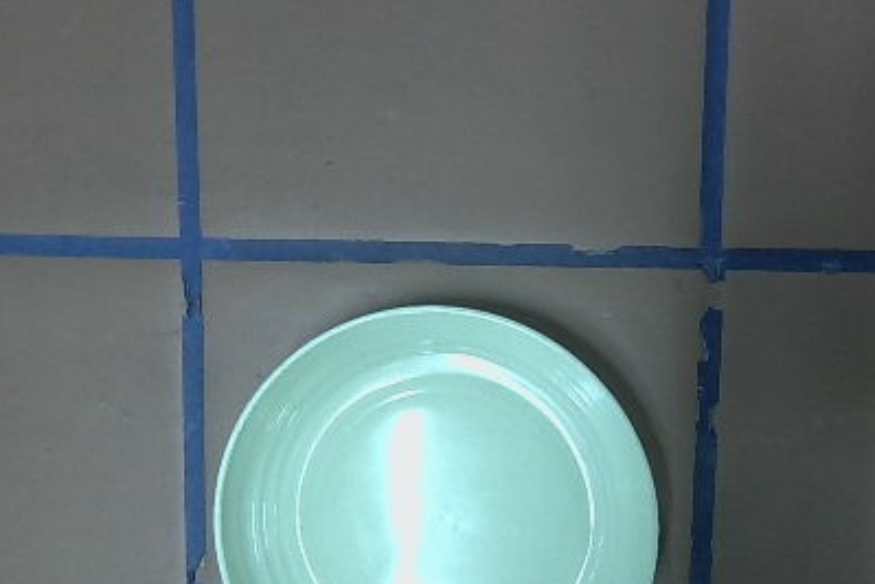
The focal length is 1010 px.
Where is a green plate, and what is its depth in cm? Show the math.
Location: (435, 523)
Opposite edges: (219, 471), (651, 579)
Size in pixels = sqrt((651 - 219)**2 + (579 - 471)**2) = 445 px
Physical size ~ 20.6 cm
Depth = focal length * physical size / size in pixels = 1010 * 20.6 / 445 = 46.8 cm
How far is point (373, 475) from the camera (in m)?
0.479
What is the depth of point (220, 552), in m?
0.471
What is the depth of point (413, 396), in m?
0.472
